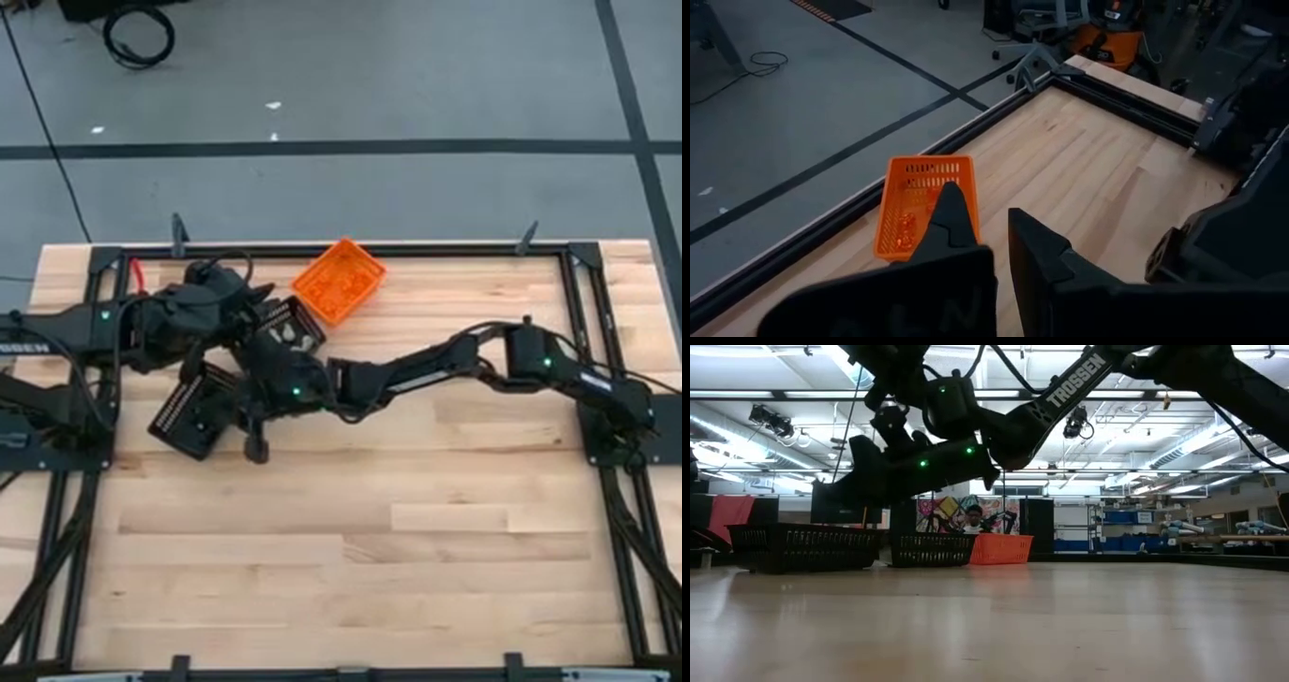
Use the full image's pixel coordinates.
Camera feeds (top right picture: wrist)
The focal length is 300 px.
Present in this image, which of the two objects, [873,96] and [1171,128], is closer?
[1171,128]

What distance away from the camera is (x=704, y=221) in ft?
4.41

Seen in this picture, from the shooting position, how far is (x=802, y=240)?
1.224ft

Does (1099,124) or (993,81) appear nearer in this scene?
(1099,124)

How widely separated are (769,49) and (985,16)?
1.95 m

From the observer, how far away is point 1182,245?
0.19 meters

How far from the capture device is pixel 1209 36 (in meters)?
2.88

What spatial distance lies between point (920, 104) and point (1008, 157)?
1.72 meters

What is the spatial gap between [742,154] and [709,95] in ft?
2.37

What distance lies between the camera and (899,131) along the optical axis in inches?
73.99

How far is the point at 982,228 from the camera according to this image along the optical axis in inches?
16.45

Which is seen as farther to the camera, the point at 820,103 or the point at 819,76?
the point at 819,76

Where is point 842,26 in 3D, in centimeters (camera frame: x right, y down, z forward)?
(-145.5, -140.8, 292.4)

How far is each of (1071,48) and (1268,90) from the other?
228.1cm

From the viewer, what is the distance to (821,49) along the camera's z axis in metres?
2.54

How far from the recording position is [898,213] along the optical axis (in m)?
0.41

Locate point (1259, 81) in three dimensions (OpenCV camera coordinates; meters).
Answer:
(0.407, -0.136, 0.455)
